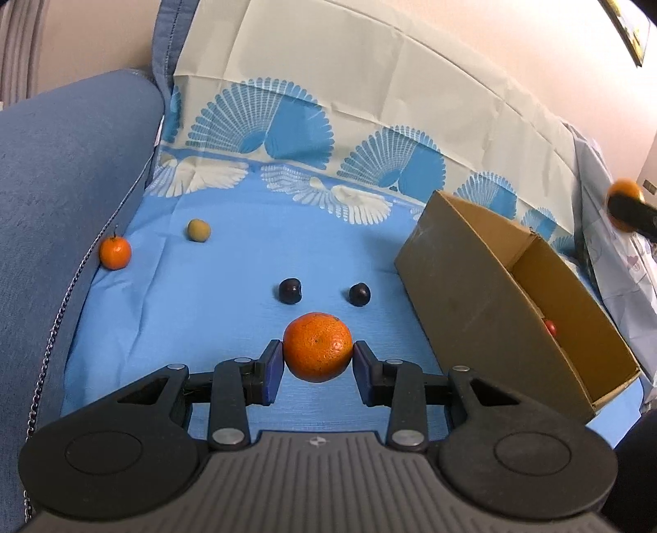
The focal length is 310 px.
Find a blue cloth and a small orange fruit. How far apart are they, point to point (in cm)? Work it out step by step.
Blue cloth: pixel (76, 145), depth: about 18.8 cm
Small orange fruit: pixel (318, 345), depth: about 14.0 cm
Difference across the image: about 26.1 cm
Depth difference = 18.8 - 14.0 = 4.8 cm
Straight-line distance = sqrt(difference across the image^2 + depth difference^2) = sqrt(26.1^2 + 4.8^2) = 26.5 cm
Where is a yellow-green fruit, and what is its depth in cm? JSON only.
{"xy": [199, 230], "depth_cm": 34.6}
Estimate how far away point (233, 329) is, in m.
0.282
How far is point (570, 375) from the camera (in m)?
0.178
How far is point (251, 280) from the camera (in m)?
0.341
